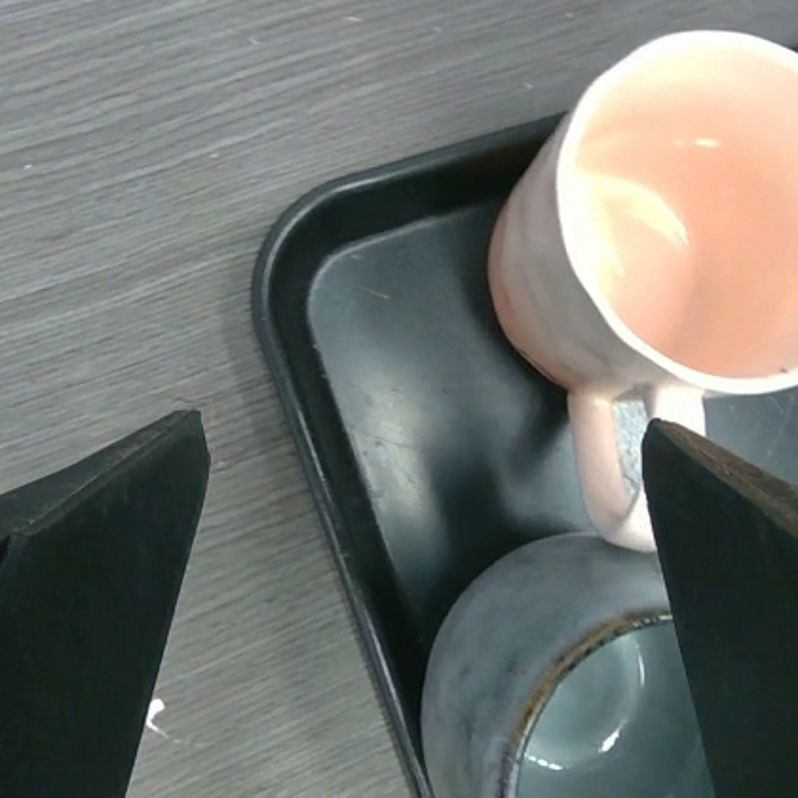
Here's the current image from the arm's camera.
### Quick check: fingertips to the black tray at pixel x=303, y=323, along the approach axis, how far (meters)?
0.075 meters

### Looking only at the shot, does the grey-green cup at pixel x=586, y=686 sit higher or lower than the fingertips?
lower

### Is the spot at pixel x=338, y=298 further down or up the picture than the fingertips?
up

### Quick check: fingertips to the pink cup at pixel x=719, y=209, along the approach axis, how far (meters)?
0.101 meters

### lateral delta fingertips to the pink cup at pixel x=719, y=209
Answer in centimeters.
right 9.2 centimeters

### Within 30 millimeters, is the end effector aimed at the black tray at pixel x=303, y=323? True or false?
false

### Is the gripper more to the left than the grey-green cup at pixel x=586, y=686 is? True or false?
true

